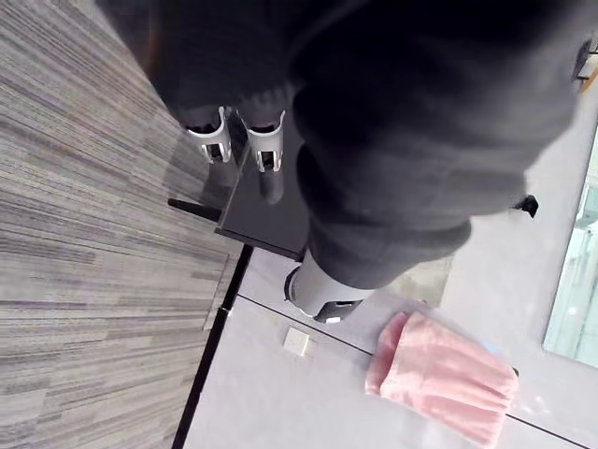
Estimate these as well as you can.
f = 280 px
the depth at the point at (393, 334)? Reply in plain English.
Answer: In camera coordinates, the point at (393, 334) has a depth of 907 mm.
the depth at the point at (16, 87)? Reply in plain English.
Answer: In camera coordinates, the point at (16, 87) has a depth of 500 mm.
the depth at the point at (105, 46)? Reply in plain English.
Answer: In camera coordinates, the point at (105, 46) has a depth of 590 mm.
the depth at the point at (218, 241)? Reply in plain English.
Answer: In camera coordinates, the point at (218, 241) has a depth of 1093 mm.
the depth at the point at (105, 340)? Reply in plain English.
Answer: In camera coordinates, the point at (105, 340) has a depth of 810 mm.
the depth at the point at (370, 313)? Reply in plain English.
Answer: In camera coordinates, the point at (370, 313) has a depth of 988 mm.
